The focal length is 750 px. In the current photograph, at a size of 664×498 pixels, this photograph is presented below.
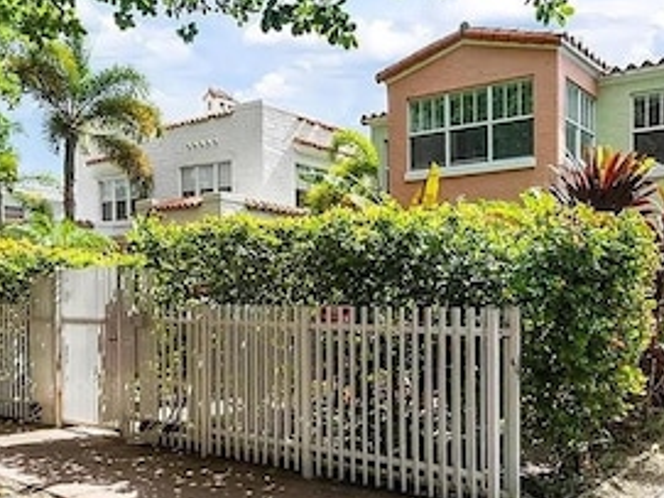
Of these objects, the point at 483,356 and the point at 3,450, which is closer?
the point at 483,356

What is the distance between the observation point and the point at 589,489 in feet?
18.7

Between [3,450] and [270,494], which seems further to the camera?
[3,450]

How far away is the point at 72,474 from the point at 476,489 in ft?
12.4

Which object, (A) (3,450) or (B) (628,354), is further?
(A) (3,450)

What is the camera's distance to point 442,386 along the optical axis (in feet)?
18.4

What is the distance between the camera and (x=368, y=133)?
21778 mm

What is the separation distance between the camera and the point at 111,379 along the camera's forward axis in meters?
8.79

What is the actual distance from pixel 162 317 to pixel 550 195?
15.8ft

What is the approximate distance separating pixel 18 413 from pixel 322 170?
18.2 metres

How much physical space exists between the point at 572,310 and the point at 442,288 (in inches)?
42.2

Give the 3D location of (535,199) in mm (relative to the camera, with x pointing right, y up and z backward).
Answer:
(2288, 522, -8254)

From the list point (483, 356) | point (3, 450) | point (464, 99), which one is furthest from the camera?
point (464, 99)

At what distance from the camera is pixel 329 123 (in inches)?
1112

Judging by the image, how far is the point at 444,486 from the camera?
5.57 m

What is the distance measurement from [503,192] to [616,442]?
30.3 feet

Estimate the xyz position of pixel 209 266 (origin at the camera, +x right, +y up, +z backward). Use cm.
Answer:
(-120, -21, -783)

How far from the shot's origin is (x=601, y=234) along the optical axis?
19.3 ft

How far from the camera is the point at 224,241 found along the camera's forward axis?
7684 mm

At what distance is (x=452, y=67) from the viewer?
55.1 feet

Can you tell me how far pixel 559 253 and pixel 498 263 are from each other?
0.49m

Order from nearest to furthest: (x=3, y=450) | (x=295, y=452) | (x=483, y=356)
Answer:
(x=483, y=356) < (x=295, y=452) < (x=3, y=450)

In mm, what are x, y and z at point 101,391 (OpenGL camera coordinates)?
(-2653, -1712, -9036)
